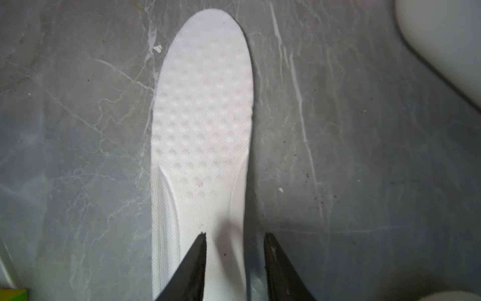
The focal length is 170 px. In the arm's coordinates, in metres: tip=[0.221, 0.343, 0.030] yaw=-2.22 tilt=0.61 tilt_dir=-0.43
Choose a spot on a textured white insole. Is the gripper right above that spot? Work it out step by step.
Textured white insole: pixel (203, 117)
Spot straight below the gripper: (239, 235)
Error right in the picture ≈ -0.026 m
Error up in the picture ≈ 0.073 m
Picture right, in the arm's axes = (cos(yaw), sin(yaw)) = (cos(-2.22), sin(-2.22)) = (-0.605, -0.797)
Picture up, in the arm's axes = (-sin(yaw), cos(yaw)) = (0.797, -0.605)
Move = error right × picture right + error up × picture up = -0.026 × (-0.605, -0.797) + 0.073 × (0.797, -0.605) = (0.074, -0.023) m
Target = tip + move = (0.221, 0.343) + (0.074, -0.023) = (0.295, 0.320) m
Length of the move = √(0.074² + (-0.023)²) = 0.077 m
Lined up (within 0.02 m)? 0.077 ≥ 0.02, so no
